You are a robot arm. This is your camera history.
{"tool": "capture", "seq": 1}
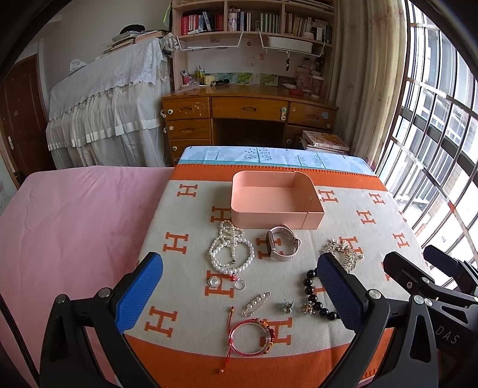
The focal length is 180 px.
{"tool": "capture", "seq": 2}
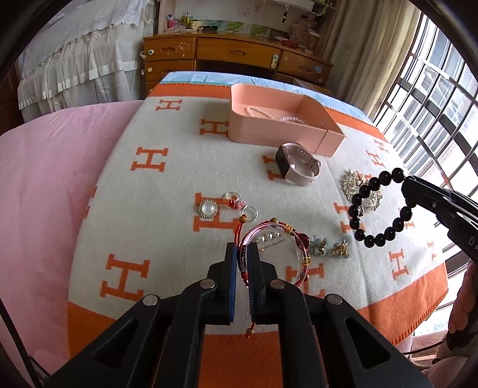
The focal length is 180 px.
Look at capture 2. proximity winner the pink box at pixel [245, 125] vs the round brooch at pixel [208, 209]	The round brooch.
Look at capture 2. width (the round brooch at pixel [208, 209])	2 centimeters.
